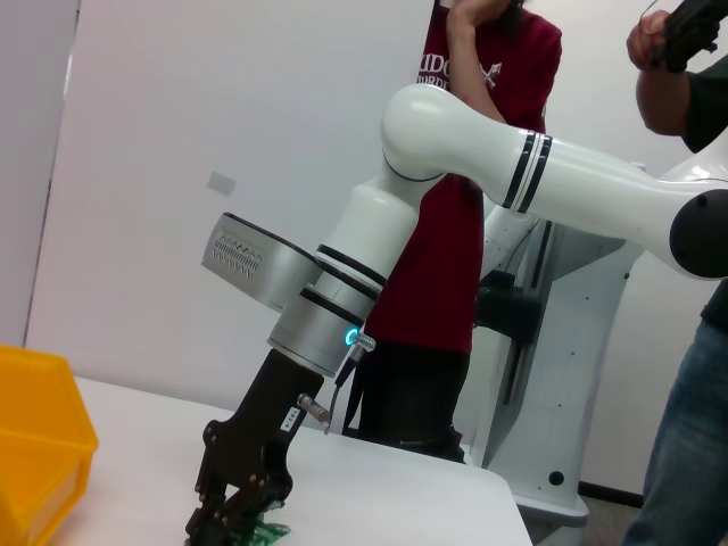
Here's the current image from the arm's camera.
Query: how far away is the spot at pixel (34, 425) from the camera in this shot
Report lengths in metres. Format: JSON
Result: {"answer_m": 0.520}
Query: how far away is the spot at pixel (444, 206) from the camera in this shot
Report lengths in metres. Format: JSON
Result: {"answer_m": 1.048}
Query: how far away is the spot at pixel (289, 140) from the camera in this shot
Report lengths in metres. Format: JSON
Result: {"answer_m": 0.826}
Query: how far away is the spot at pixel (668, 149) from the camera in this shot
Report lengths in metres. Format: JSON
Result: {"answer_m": 2.744}
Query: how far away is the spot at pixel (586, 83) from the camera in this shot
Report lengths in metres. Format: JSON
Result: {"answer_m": 2.708}
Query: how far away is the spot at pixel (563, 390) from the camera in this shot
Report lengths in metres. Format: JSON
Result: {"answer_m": 2.045}
